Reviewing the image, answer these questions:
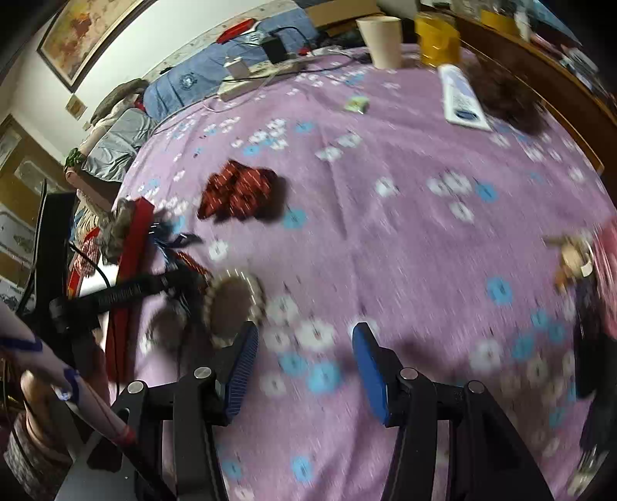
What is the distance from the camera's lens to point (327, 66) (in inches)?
14.11

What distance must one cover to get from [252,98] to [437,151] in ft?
1.259

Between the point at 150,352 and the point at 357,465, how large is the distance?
23.5 cm

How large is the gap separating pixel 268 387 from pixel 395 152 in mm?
249

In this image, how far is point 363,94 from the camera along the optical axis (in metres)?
0.276

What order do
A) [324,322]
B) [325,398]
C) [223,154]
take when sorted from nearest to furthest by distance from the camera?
[325,398] → [324,322] → [223,154]

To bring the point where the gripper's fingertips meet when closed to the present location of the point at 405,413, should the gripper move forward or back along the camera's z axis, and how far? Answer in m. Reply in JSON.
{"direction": "back", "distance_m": 0.068}

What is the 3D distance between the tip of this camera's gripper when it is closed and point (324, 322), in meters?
0.045

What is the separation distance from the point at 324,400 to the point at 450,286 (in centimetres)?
12.3

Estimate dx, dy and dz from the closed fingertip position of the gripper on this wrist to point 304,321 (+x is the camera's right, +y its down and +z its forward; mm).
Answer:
(-1, 5, 48)

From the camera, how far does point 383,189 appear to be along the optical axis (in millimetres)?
201

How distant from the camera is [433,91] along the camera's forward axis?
241 millimetres

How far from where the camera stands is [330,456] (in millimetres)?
127

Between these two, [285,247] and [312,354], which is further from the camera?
[285,247]

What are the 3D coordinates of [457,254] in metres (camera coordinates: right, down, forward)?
(0.119, -0.009, 0.156)

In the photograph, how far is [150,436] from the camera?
0.049m

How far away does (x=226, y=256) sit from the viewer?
229 mm

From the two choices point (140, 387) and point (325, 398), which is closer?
point (140, 387)

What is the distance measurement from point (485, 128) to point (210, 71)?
1.694 m

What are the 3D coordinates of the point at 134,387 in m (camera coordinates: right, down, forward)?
(-0.064, 0.045, 0.063)

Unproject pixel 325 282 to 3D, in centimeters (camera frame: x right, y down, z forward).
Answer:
(1.6, 1.3, 18.4)

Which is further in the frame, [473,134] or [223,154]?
[223,154]

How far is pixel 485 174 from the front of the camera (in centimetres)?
17.1

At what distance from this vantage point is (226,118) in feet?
1.247

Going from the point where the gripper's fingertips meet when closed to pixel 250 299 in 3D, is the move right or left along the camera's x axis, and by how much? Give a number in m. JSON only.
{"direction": "left", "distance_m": 0.047}

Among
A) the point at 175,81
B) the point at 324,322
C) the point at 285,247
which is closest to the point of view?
the point at 324,322

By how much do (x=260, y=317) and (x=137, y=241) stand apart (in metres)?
0.227
